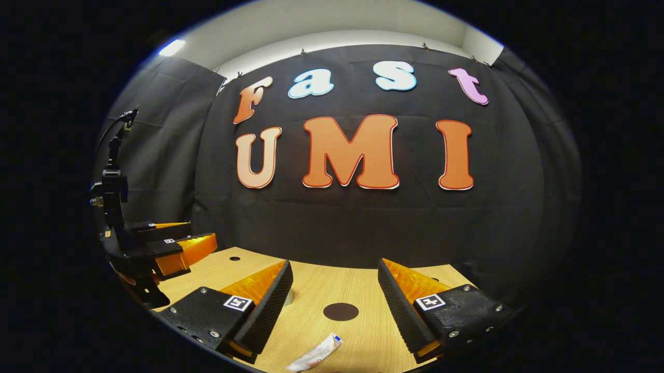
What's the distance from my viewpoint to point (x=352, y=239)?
61.2 centimetres.
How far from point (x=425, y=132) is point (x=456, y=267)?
63.1 centimetres.
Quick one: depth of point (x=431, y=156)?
48.8 centimetres.
